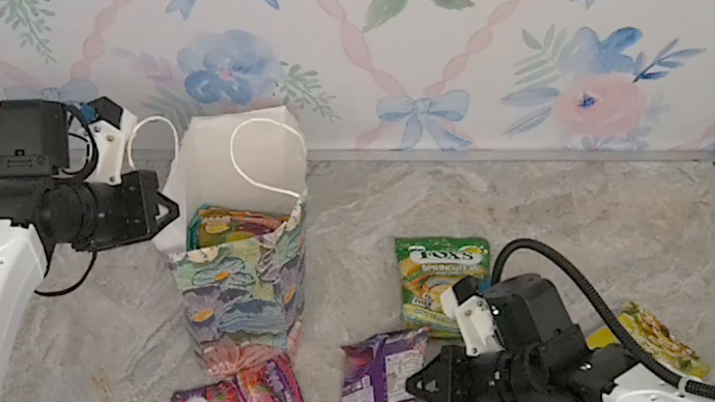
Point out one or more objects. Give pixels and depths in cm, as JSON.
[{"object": "floral paper bag", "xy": [234, 204], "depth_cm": 100.6}, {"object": "orange Fox's candy bag", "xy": [208, 228], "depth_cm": 98.1}]
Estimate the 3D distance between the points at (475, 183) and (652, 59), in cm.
31.2
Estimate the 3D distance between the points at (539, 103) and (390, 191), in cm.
26.6
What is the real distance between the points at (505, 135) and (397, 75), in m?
0.22
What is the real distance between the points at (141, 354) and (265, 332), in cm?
18.4
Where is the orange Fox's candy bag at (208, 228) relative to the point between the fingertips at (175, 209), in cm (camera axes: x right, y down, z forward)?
1.8, 1.9, 13.1
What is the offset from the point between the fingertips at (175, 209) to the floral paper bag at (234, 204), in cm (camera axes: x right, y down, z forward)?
4.8, -1.2, 15.6
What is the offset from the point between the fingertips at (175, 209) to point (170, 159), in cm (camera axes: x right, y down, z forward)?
-0.6, -5.6, 0.4
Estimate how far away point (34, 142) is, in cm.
65.4
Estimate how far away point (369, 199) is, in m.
1.18
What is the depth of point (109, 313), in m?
1.05
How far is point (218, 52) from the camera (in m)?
1.13
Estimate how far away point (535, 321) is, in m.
0.70
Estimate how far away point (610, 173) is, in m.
1.22
